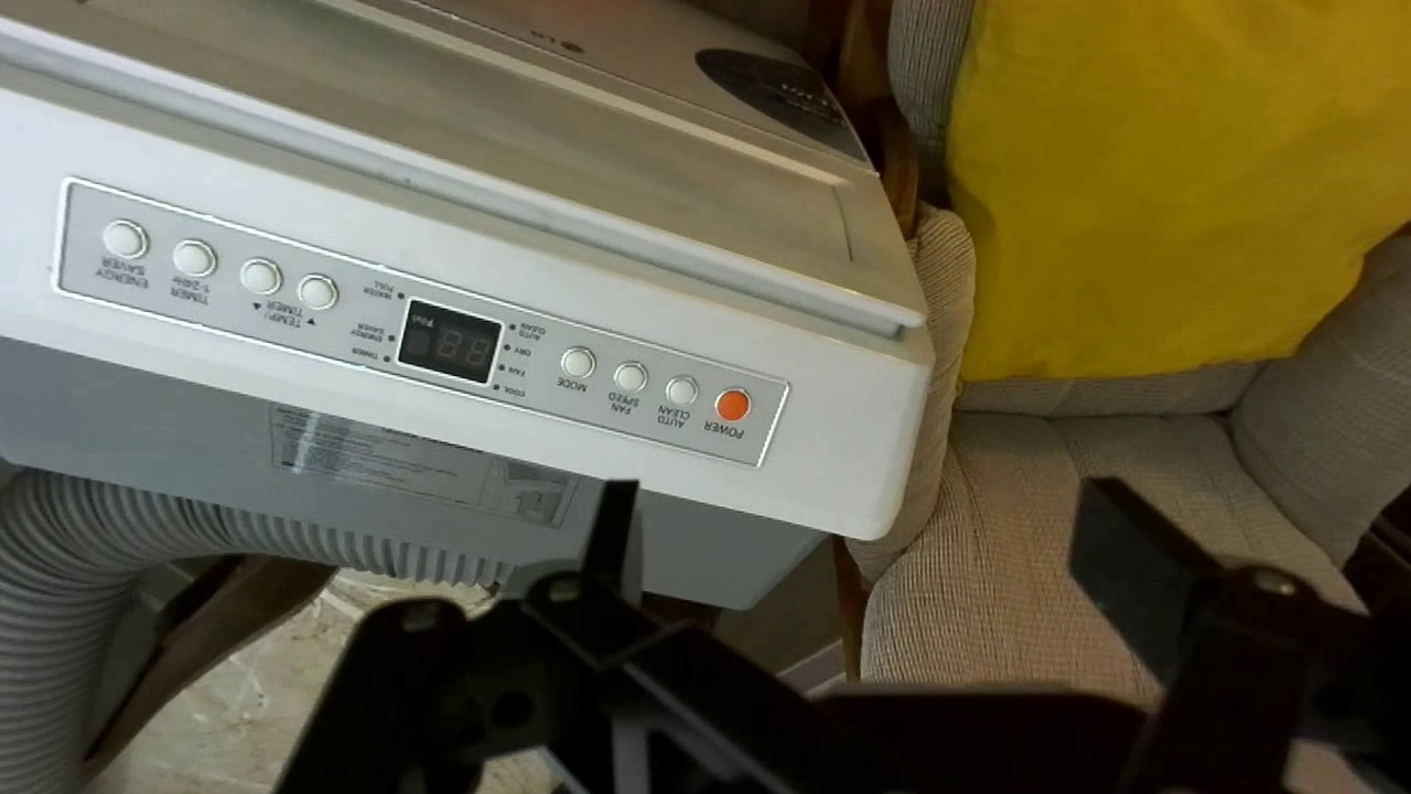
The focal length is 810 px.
### Would pushing the armchair at (993, 550) to the left, as seen from the camera, move it toward the hose at (99, 529)? Format: JSON
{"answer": "yes"}

### If you tore the picture into two strips with a vertical tear separating the control panel at (336, 338) from the single orange button at (733, 406), which strip would the control panel at (336, 338) be on, the right or left strip? Format: JSON
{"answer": "left"}

### Would cropping away the left half of the photo leave the armchair at (993, 550) in it? Format: JSON
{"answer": "yes"}

### Would the armchair at (993, 550) need a longer hook than the display at (450, 345) to pull it in to the camera? Format: JSON
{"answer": "yes"}

### On a mirror-reversed display of this view, which side of the label at (426, 463) would the single orange button at (733, 406) show up on, left or right? Format: JSON
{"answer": "left"}

